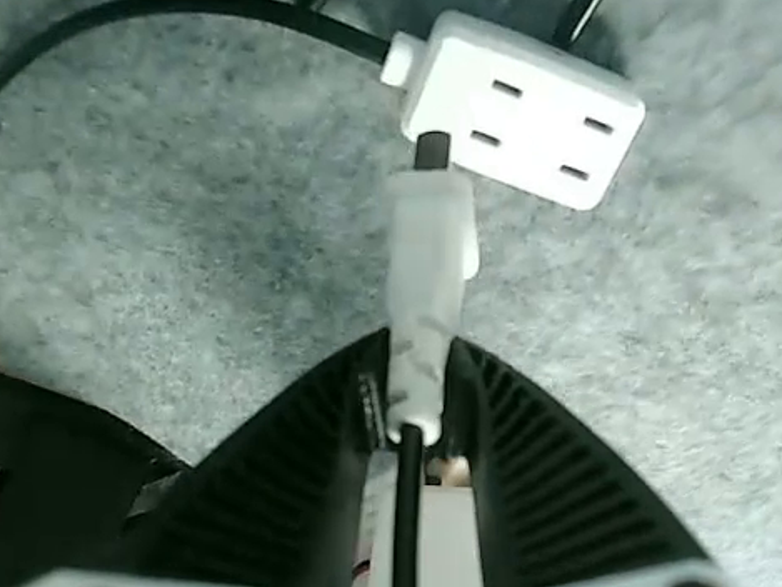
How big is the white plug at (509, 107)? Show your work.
Physical span ≈ 5.7 cm
Opposite edges: (388, 57), (624, 155)
Span in the image = sqrt((624 - 388)^2 + (155 - 57)^2) = 256 px
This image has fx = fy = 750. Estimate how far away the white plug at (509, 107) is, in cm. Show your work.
Distance from the camera = focal length * physical span / span in the image = 750 * 5.7 / 256 = 16.7 cm
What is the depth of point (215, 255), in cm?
20.8
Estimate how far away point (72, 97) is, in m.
0.18
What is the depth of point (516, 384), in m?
0.11
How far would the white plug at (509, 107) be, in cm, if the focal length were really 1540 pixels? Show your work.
Distance from the camera = focal length * physical span / span in the image = 1540 * 5.7 / 256 = 34.3 cm
